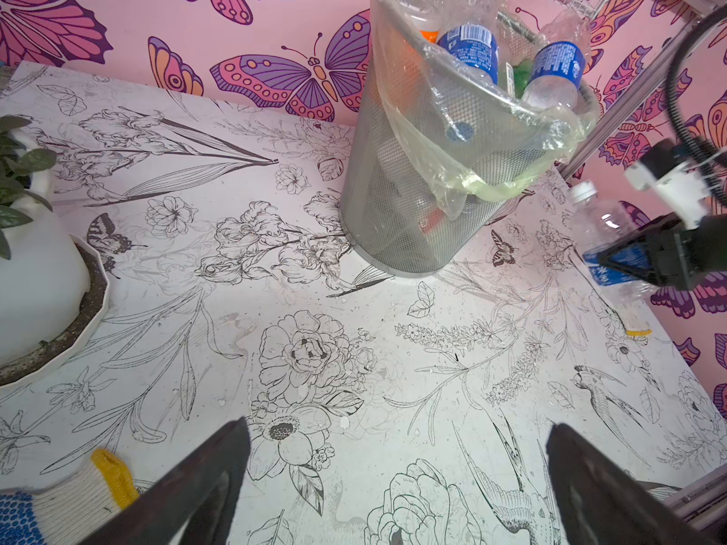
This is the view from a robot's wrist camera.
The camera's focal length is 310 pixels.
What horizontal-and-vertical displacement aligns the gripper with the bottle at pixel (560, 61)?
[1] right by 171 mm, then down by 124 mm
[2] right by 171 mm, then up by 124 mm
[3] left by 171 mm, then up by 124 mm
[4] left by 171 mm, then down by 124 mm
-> [2] right by 171 mm, then up by 124 mm
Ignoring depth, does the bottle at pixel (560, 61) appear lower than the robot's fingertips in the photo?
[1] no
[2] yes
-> [1] no
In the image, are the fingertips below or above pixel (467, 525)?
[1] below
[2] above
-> [2] above
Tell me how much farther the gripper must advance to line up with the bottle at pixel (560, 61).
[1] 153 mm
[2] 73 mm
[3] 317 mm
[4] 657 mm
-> [3] 317 mm
